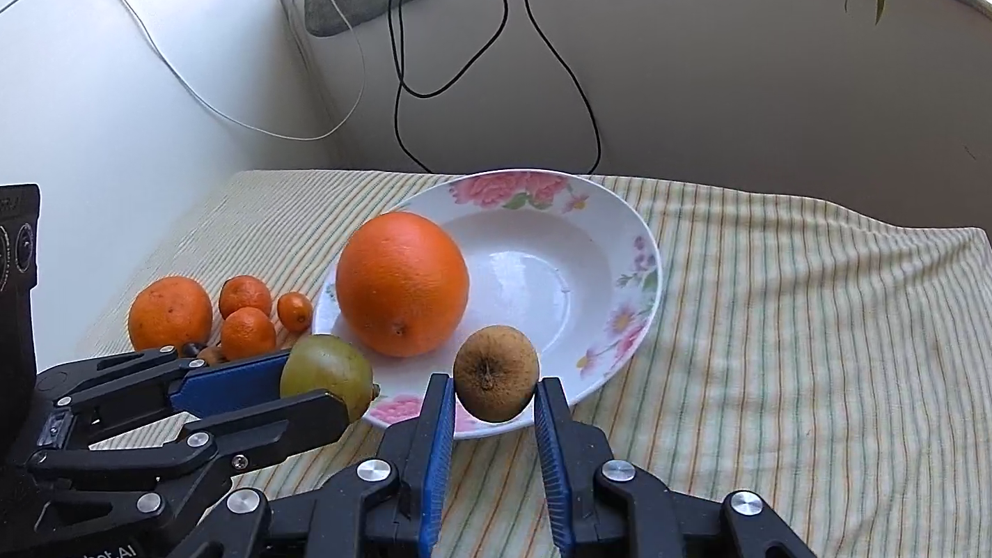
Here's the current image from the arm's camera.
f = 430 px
Q: Before the grasp: does the small brown fruit @ column 496, row 370 fit within a 0.013 m grip aperture?
A: no
Q: Which is the more distant of the small brown fruit @ column 496, row 370 and the floral plate @ column 562, row 260?
A: floral plate
Q: How much is the distance from the small brown fruit @ column 496, row 370 to the floral plate @ column 562, row 260? Report lengths in m.
A: 0.134
